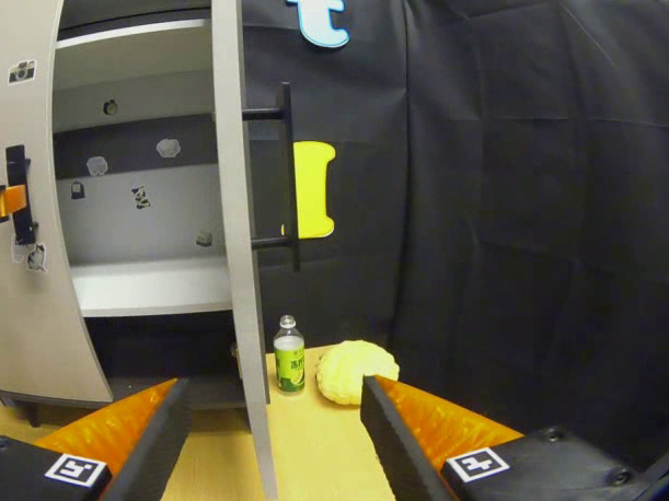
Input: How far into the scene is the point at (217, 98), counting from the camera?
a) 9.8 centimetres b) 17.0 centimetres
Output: b
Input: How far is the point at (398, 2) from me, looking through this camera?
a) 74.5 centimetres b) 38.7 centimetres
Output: a
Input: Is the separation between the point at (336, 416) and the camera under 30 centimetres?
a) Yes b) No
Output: b
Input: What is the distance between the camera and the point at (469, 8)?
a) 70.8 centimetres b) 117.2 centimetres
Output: a
